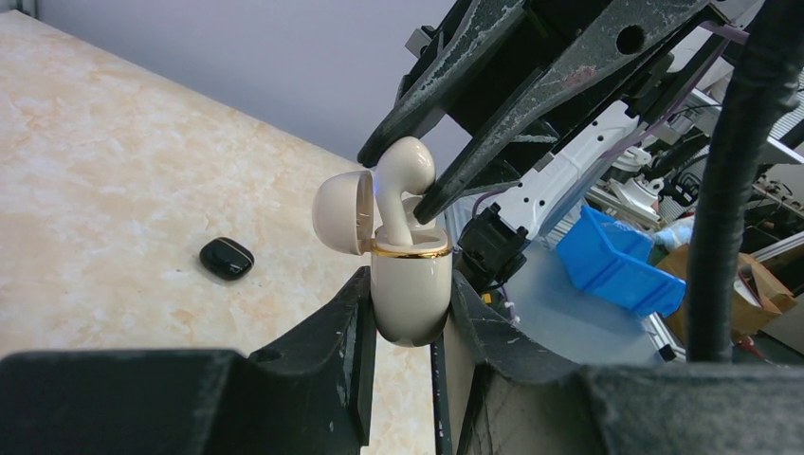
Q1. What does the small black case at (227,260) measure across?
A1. 0.053 m.

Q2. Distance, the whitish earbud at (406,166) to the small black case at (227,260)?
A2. 0.395 m.

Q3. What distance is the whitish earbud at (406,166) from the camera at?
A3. 0.100 m.

